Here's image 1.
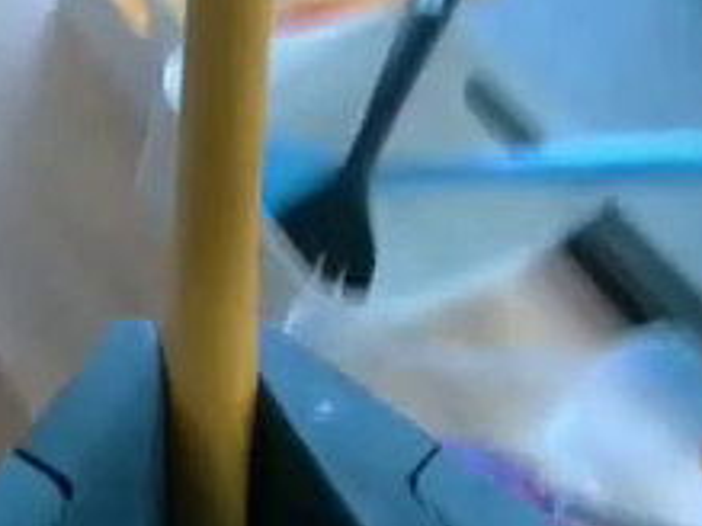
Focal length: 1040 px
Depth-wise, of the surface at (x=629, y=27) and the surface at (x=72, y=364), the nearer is the surface at (x=72, y=364).
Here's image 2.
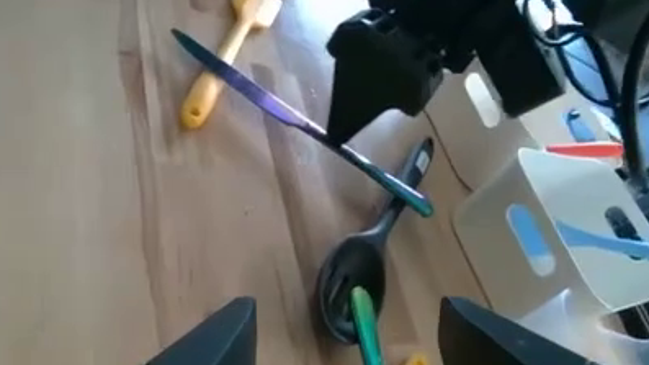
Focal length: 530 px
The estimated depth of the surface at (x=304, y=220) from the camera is 36 cm.
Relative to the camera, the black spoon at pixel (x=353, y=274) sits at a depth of 33 cm.
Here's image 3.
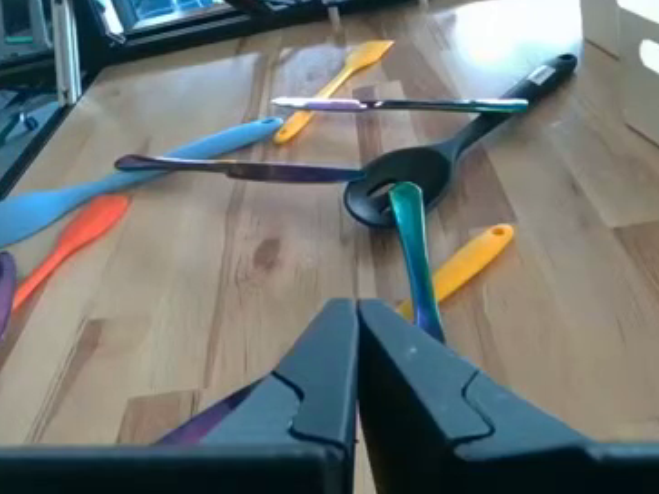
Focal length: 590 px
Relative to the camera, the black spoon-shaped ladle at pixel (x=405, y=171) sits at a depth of 38 cm.
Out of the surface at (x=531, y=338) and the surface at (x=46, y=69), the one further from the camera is the surface at (x=46, y=69).
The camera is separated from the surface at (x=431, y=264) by 33 cm.
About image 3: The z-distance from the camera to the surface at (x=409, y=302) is 31 cm.
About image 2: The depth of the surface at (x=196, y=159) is 33 cm.
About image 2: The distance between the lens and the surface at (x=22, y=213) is 24 cm.
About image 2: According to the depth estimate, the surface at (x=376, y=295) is 34 cm from the camera.
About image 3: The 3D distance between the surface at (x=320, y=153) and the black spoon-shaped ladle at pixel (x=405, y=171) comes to 10 cm.
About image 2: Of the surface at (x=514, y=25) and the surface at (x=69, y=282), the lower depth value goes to the surface at (x=69, y=282).
